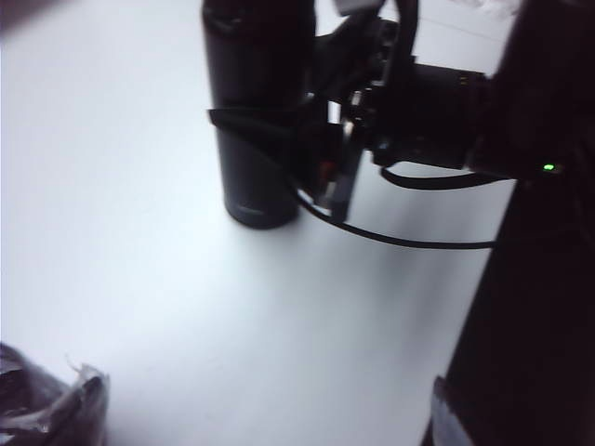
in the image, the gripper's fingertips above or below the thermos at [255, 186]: Below.
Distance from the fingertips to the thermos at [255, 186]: 0.225 m.
